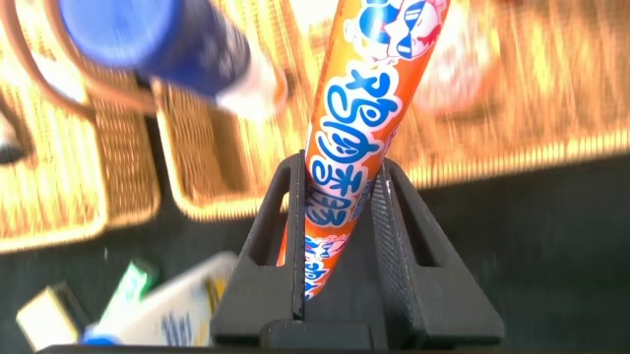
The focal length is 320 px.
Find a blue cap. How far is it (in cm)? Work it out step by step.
Location: (121, 29)
Edges: (69, 33), (172, 33)
Apparent span = 172 - 69 = 103 px
Physical span ≈ 3.8 cm
Depth = focal length * physical span / apparent span = 320 * 3.8 / 103 = 11.8 cm
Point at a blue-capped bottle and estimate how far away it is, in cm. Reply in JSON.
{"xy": [171, 39], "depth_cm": 11.5}
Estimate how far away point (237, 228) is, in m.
0.312
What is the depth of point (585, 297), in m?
0.241
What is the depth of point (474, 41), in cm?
19.6
